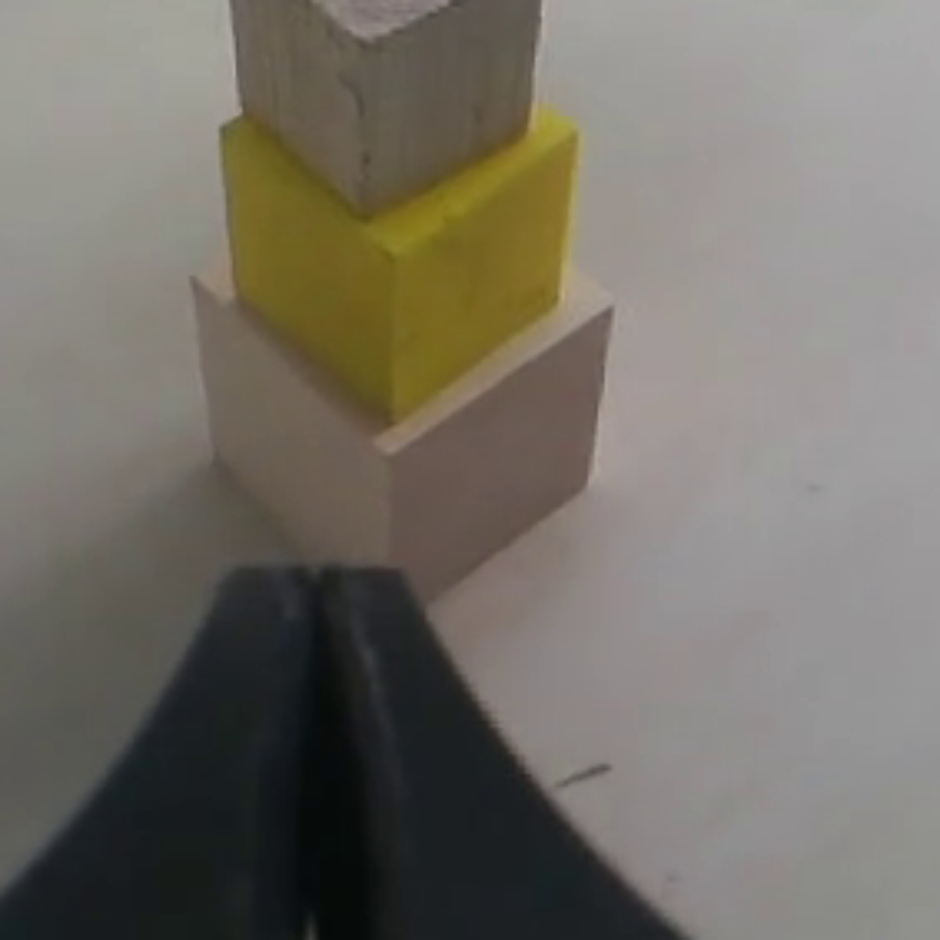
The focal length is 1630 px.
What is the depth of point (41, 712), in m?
0.432
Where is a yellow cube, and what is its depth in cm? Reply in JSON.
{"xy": [396, 297], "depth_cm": 36.2}
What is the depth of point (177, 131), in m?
0.598
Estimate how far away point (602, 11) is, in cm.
64.1
